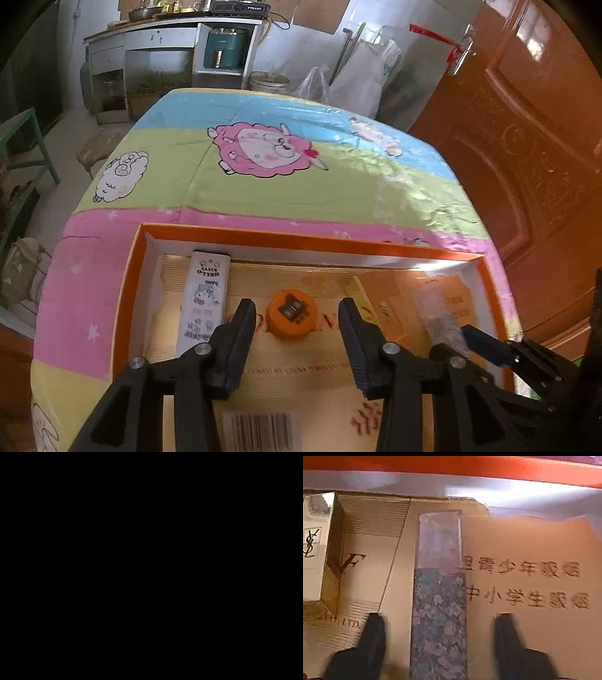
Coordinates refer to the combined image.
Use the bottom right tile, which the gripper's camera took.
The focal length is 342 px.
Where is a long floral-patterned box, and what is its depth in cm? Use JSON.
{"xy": [437, 614], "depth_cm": 12.0}
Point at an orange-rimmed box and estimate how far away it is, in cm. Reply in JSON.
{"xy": [393, 463], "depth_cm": 15.7}
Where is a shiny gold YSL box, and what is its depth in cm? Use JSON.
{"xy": [313, 553], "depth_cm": 14.2}
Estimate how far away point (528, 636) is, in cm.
13.0
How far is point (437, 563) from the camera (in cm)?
13.3
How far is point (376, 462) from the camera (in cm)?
15.9
